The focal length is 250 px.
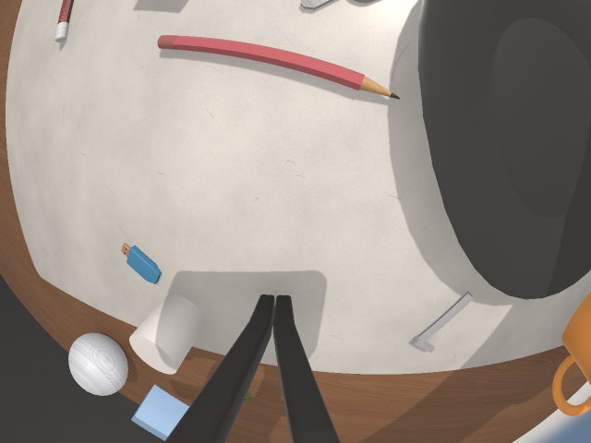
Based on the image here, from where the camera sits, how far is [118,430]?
0.228 m

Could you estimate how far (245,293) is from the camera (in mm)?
126

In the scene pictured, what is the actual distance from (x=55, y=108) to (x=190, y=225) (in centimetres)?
14.8

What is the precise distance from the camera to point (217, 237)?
116 millimetres

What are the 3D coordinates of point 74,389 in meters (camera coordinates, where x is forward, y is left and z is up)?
(0.244, 0.413, -0.313)

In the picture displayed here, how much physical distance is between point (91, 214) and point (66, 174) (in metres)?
0.040

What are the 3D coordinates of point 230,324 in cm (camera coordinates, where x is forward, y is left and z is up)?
(13.7, 4.0, -6.3)

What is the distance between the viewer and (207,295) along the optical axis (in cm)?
13.1

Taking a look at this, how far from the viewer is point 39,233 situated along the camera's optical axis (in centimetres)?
15.4

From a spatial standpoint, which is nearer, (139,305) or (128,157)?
(128,157)

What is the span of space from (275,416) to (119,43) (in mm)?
314

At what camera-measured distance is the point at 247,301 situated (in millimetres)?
128

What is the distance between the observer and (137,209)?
11.8 cm

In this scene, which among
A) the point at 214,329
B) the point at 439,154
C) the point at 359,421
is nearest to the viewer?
the point at 439,154

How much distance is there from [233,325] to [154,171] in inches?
3.90

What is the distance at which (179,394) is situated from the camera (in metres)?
0.203

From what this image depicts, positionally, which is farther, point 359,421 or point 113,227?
point 359,421
